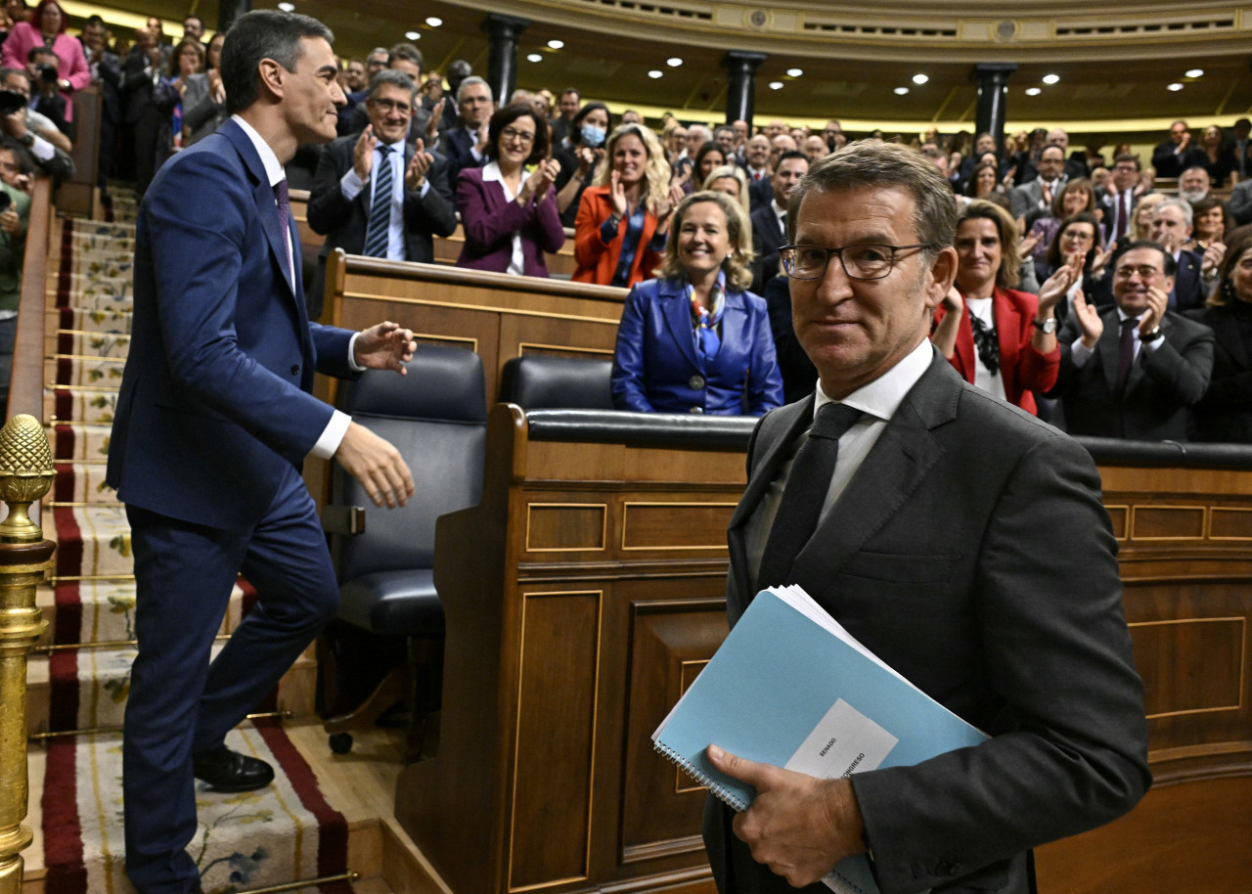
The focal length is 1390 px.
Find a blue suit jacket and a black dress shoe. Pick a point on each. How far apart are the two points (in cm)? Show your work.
Blue suit jacket: at (217, 345), depth ~ 232.9 cm
Black dress shoe: at (231, 770), depth ~ 288.5 cm
Gap in the image plane ~ 85.0 cm
Depth gap = 288.5 - 232.9 = 55.6 cm
Distance = sqrt(gap in the image plane**2 + depth gap**2) = sqrt(85.0**2 + 55.6**2) = 101.6 cm
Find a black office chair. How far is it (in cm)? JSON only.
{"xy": [401, 533], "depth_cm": 340.8}
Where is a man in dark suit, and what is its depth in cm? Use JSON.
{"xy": [227, 442], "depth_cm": 246.5}
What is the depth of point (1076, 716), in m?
1.55
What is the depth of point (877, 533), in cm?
164.1
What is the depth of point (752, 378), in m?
3.66
